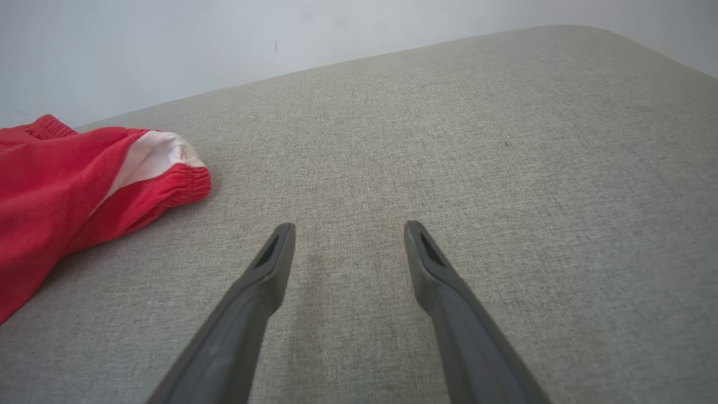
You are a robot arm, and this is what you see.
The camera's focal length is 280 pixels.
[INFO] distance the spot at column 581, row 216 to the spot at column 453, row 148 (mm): 76
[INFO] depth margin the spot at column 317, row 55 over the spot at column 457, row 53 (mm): 190
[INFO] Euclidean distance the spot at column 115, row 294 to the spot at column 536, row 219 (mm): 217
